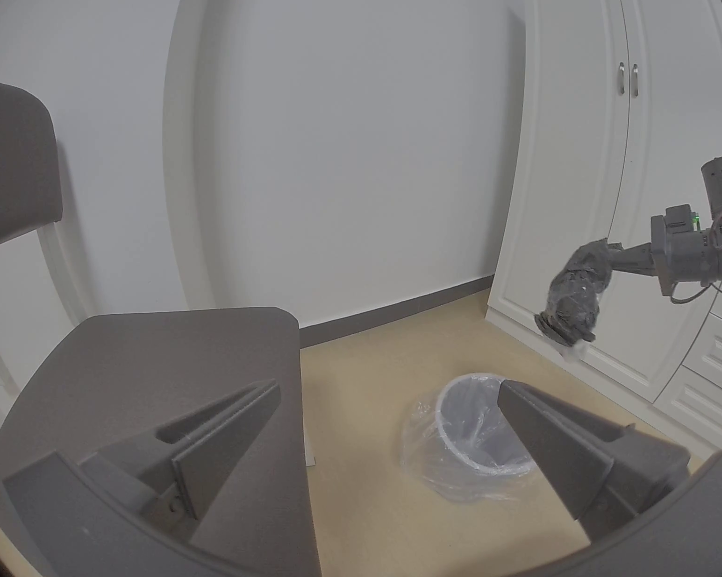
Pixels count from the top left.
Measured in 3D, the distance from pixel x=292, y=217 to pixel x=425, y=437 is 25.4 inches.
Measured in 3D, the distance from pixel x=329, y=281 to pixel x=313, y=99 is 22.7 inches.
Pixel x=399, y=147 has a depth from the camera of 28.8 inches.
The segment joining pixel x=477, y=214 and pixel x=399, y=147 has a length of 22.0 inches.
The estimated depth of pixel x=280, y=250 from the camera is 28.2 inches.
Pixel x=425, y=437 has a depth from the camera of 14.8 inches.
The distance between the lens and pixel x=477, y=214 is 41.4 inches.
Taking pixel x=313, y=99 as the reference, pixel x=329, y=281 is farther away by 11.4 inches.
